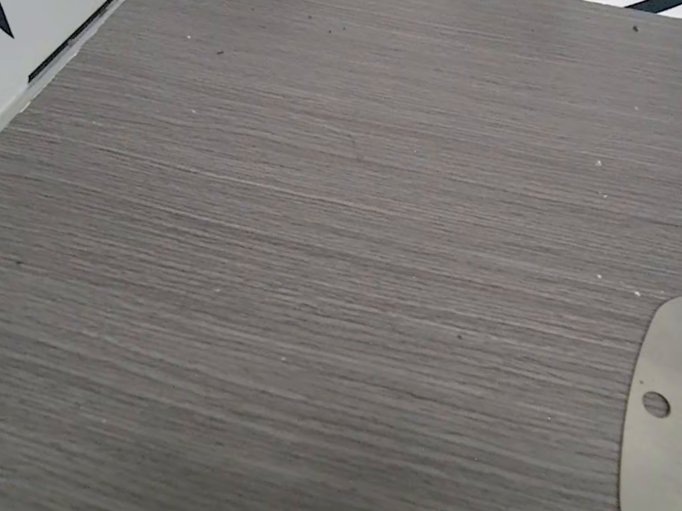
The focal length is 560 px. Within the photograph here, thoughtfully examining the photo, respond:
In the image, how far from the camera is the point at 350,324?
0.21m

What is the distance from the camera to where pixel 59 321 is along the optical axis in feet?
0.66

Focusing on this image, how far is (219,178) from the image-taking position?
0.25m

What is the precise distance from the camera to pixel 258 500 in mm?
166

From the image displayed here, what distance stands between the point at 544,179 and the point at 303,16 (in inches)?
7.04

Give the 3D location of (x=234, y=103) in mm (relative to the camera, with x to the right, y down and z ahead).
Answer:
(-55, -74, 286)

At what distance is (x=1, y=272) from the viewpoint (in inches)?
8.33

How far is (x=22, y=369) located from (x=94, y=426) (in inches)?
1.35

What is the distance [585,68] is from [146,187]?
0.26 meters

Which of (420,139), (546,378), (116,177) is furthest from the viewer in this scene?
(420,139)

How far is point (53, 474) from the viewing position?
167mm

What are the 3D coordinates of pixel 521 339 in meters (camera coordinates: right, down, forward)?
(0.067, 0.029, 0.207)

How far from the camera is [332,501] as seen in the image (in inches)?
6.57

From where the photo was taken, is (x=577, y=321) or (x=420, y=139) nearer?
(x=577, y=321)

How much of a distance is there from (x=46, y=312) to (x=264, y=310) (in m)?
0.08

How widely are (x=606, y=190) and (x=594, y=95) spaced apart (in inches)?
2.96

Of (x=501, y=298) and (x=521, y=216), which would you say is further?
(x=521, y=216)

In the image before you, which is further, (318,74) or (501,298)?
(318,74)

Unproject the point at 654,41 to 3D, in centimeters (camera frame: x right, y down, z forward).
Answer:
(19.7, -12.5, 35.1)

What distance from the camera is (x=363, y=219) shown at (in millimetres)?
241

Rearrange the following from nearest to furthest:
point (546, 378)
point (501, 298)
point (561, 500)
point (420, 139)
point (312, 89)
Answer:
point (561, 500)
point (546, 378)
point (501, 298)
point (420, 139)
point (312, 89)

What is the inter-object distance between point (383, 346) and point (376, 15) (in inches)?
9.00

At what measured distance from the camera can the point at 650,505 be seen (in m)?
0.17
